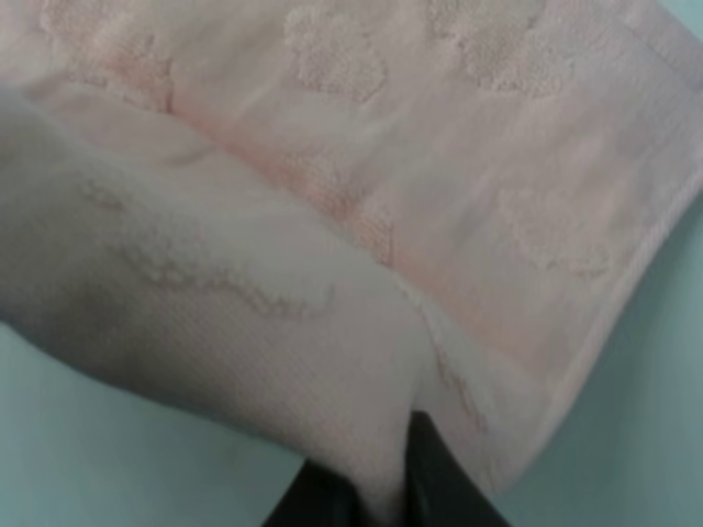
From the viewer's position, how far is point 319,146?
20.0 cm

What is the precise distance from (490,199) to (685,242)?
0.220ft

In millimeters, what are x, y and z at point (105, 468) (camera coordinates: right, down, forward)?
(-73, 59, 198)

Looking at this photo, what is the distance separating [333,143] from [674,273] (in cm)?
11.7

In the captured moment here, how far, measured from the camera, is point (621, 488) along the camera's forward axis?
212 mm

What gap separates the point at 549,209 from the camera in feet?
0.686

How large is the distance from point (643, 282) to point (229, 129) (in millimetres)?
139

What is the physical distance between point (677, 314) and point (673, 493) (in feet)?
0.185

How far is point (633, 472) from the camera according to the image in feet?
0.697

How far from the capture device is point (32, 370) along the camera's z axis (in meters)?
0.198

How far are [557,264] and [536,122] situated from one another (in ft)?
0.154

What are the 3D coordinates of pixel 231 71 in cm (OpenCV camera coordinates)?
(-3.8, -5.9, 20.4)

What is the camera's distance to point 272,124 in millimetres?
201

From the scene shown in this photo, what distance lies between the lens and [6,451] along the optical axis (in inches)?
7.78

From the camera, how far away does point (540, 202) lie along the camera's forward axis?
0.209m

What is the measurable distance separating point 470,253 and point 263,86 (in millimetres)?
81

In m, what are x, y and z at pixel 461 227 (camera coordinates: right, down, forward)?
(0.032, -0.012, 0.203)

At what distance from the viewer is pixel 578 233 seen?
8.21 inches
